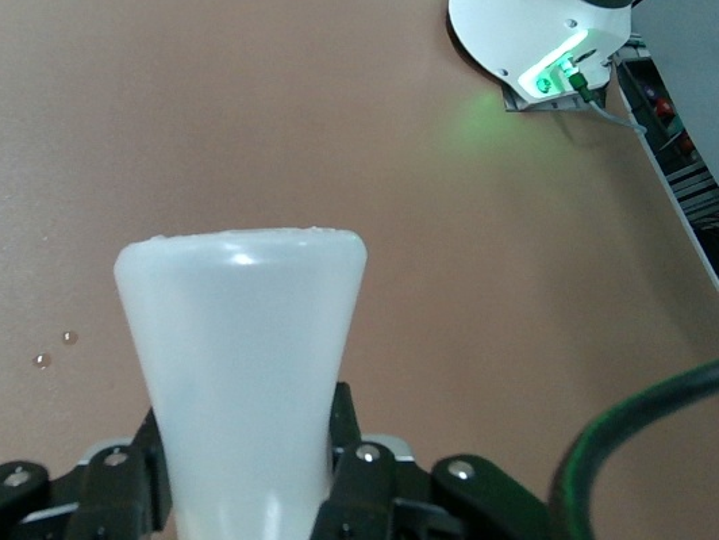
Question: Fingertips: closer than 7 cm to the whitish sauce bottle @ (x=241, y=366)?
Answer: yes

